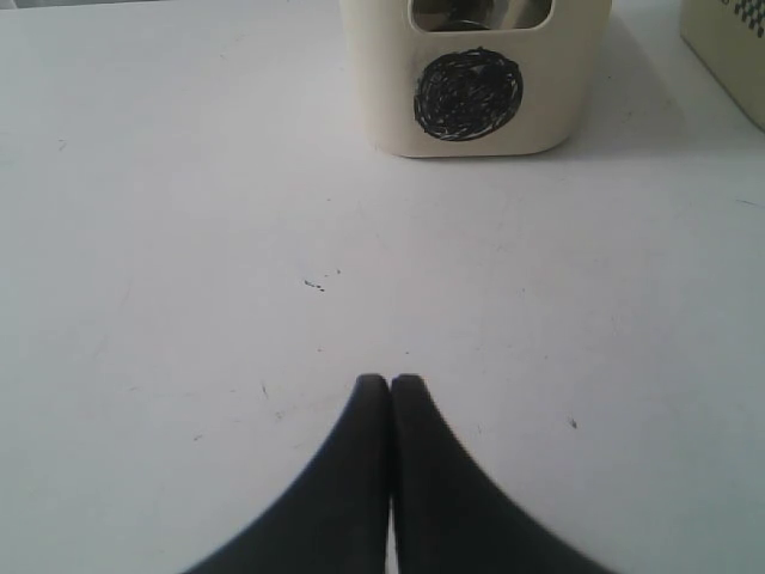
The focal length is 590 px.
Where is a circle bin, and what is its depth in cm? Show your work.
Pixel: (458, 84)
Edges: (355, 78), (589, 78)
Size in pixels = 589 − 355 = 234 px
Actual size ≈ 14.3 cm
Depth = focal length × actual size / size in pixels = 590 × 14.3 / 234 = 36.1 cm
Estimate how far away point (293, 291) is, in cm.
31.7
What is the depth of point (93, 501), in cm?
23.3
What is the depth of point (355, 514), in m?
0.070
